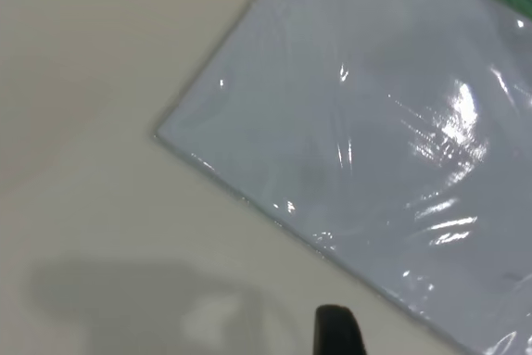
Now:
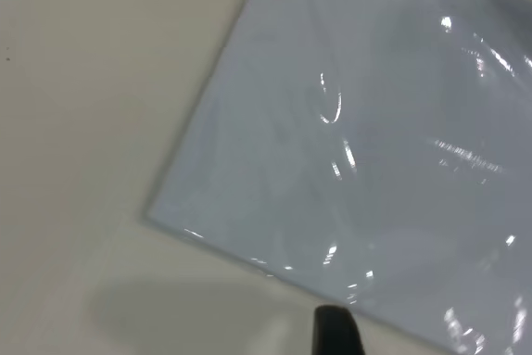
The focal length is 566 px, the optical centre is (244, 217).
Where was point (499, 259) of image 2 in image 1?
[458, 233]
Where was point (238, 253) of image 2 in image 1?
[235, 184]
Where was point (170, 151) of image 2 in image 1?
[188, 80]
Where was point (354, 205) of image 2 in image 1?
[344, 161]
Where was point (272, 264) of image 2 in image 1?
[263, 200]
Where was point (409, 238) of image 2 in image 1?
[386, 200]
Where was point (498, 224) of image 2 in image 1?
[464, 202]
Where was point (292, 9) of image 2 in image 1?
out of view
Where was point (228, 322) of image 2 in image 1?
[215, 243]
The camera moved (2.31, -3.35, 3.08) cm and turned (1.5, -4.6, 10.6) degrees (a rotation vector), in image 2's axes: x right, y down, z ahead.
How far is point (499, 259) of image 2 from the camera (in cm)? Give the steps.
Same point in image 1: (458, 233)
Lens distortion: small
Corrected for the turn = (458, 233) rotated by (-1.5, 4.6, -10.6) degrees = (512, 203)
Shift in y = 203 - 259 = -56 px
Pixels from centre = 203 - 217 = -14 px
Depth = (focal length · move down - pixels from centre · move ahead) / shift = (566 · (-3.35) - (-14) · 3.08) / (-56) = (-1896.1 - (-43.12)) / (-56) = -1852.98 / (-56) = 33.1 cm
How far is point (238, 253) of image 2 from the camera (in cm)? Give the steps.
Same point in image 1: (235, 184)
Lens distortion: small
Corrected for the turn = (235, 184) rotated by (-1.5, 4.6, -10.6) degrees = (276, 197)
Shift in y = 197 - 253 = -56 px
Pixels from centre = 197 - 217 = -20 px
Depth = (focal length · move down - pixels from centre · move ahead) / shift = (566 · (-3.35) - (-20) · 3.08) / (-56) = (-1896.1 - (-61.6)) / (-56) = -1834.5 / (-56) = 32.8 cm
